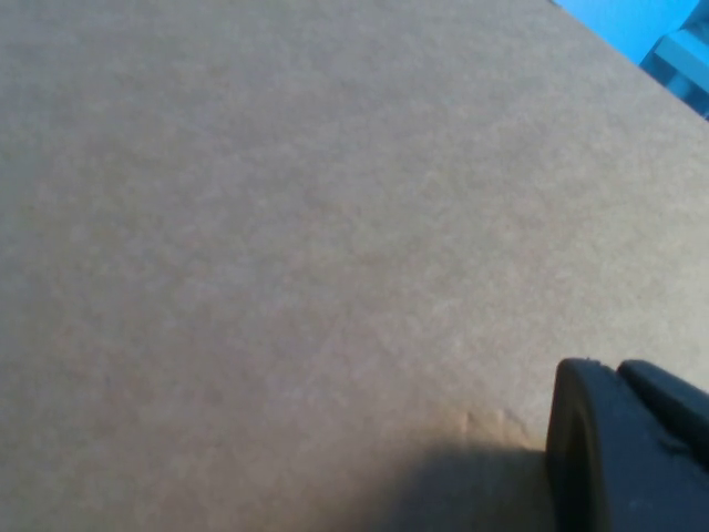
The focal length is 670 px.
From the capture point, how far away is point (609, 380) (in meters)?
0.110

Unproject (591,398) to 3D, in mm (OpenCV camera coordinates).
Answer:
(34, 18, 98)

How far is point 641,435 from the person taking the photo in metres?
0.091

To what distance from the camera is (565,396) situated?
109 millimetres

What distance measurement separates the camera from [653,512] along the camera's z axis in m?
0.074

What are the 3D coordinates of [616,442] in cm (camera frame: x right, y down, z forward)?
(3.4, 2.2, 8.8)

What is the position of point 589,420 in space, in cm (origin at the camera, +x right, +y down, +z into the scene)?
(3.2, 2.1, 9.4)

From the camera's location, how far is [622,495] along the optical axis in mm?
77

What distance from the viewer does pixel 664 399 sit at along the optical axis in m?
0.097

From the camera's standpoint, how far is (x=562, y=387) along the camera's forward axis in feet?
0.366

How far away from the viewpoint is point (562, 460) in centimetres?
10.8

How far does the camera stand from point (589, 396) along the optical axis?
0.326ft

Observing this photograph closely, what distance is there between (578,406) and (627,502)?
0.026m
